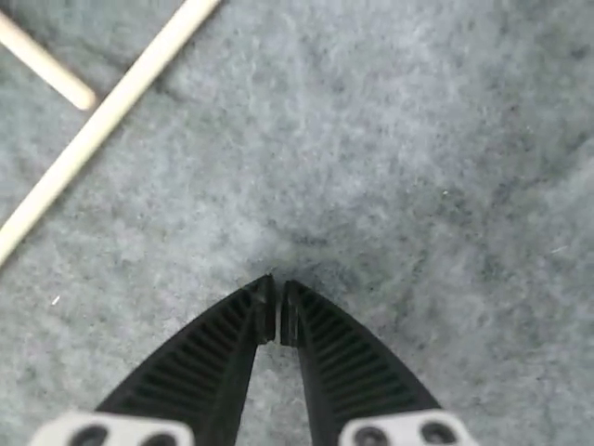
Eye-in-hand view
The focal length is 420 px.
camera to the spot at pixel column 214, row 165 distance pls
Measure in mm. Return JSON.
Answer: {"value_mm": 114}
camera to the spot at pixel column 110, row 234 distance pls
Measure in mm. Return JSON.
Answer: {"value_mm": 116}
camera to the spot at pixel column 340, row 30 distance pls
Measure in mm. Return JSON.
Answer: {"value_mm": 110}
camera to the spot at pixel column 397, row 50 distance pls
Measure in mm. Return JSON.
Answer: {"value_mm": 112}
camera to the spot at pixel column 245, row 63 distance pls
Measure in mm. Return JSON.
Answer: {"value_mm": 111}
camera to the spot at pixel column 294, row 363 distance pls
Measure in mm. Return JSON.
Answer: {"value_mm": 123}
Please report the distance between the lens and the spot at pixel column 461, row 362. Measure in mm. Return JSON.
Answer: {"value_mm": 127}
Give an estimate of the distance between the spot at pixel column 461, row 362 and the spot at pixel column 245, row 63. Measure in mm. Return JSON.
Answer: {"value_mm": 106}
